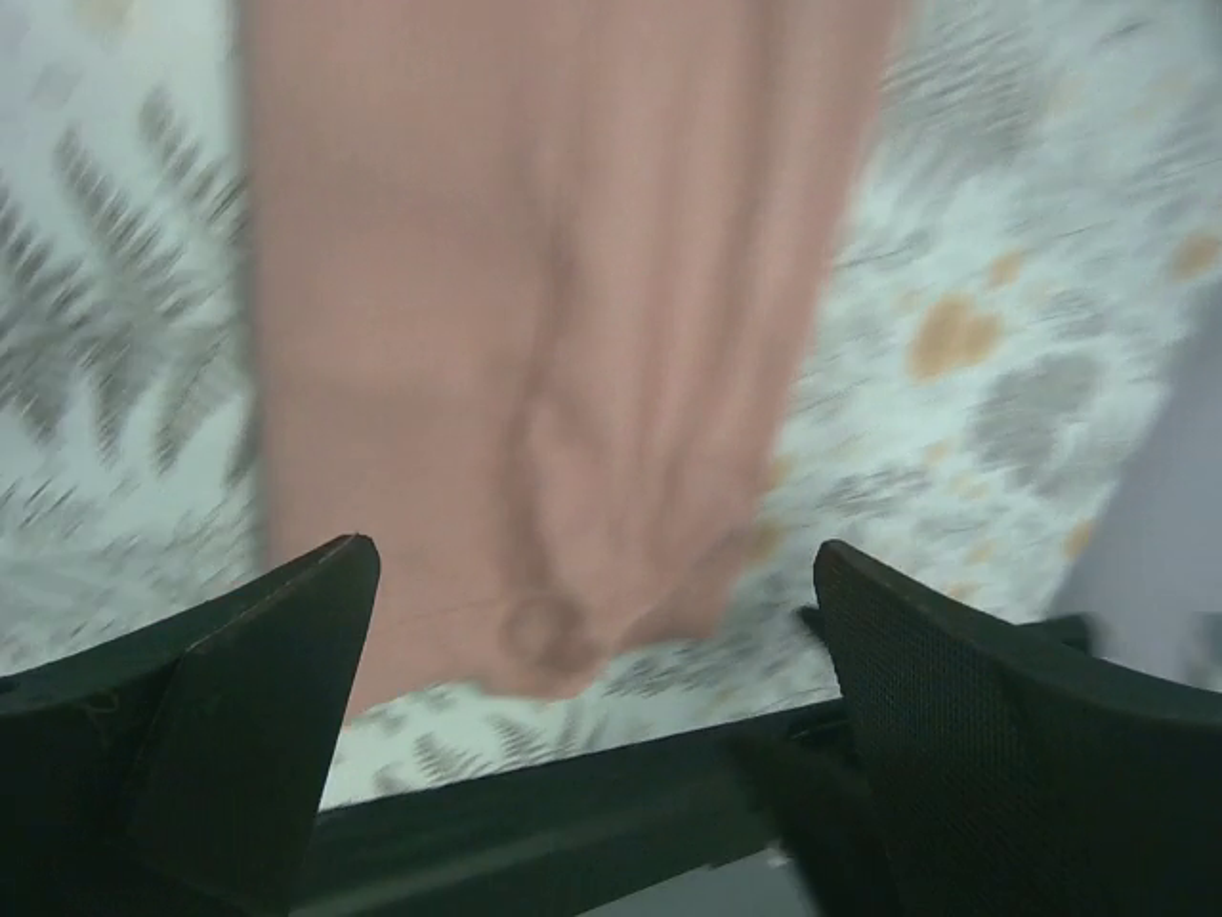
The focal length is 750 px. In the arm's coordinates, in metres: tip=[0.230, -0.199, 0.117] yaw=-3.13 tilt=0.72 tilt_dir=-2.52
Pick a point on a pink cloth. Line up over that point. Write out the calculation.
Pink cloth: at (545, 218)
Where the gripper would land: (388, 392)
Gap right in the picture: about 0.055 m
Gap up in the picture: about 0.044 m
Picture right, in the arm's axes = (cos(yaw), sin(yaw)) = (cos(-3.13), sin(-3.13)) = (-1.000, -0.012)
Picture up, in the arm's axes = (-sin(yaw), cos(yaw)) = (0.012, -1.000)
Move = gap right * picture right + gap up * picture up = 0.055 * (-1.000, -0.012) + 0.044 * (0.012, -1.000) = (-0.054, -0.045) m
New position = tip + move = (0.230, -0.199) + (-0.054, -0.045) = (0.176, -0.244) m
Distance to move = sqrt((-0.054)^2 + (-0.045)^2) = 0.070 m
Lined up before moving (within 0.02 m)? 0.070 >= 0.02, so no
